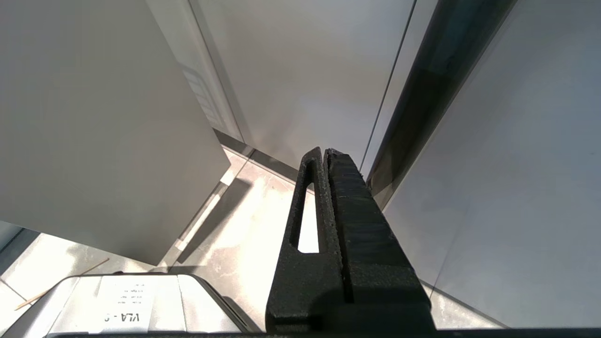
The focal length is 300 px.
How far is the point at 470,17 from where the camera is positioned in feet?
0.98

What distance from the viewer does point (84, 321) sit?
1.692 ft

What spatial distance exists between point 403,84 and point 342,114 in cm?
14.0

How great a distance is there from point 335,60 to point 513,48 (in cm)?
26.2

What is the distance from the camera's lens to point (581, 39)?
17.1cm

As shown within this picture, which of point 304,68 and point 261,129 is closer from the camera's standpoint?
point 304,68

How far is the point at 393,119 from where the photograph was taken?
49.2 cm

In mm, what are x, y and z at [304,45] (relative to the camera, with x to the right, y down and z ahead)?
(6, -178, 430)

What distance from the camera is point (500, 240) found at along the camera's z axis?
39.3cm

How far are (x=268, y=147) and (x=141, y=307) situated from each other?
460mm

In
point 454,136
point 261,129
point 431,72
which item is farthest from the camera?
point 261,129

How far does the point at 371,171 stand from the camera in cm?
66.6

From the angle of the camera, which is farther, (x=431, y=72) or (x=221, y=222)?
(x=221, y=222)

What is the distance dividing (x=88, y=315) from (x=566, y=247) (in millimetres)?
713

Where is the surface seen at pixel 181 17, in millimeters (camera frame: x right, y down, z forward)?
(-204, -263, 513)

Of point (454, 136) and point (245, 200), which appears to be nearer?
point (454, 136)

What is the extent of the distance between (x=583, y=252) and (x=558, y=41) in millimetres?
267

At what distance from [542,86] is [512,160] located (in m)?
0.09

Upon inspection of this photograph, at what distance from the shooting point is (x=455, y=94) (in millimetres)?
256

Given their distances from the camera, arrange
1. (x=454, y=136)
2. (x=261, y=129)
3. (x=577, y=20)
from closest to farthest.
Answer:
(x=577, y=20) < (x=454, y=136) < (x=261, y=129)

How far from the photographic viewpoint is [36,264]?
84.6 cm

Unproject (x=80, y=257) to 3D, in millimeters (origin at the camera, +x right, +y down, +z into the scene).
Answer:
(-626, 248, 847)

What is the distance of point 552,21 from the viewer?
0.563ft
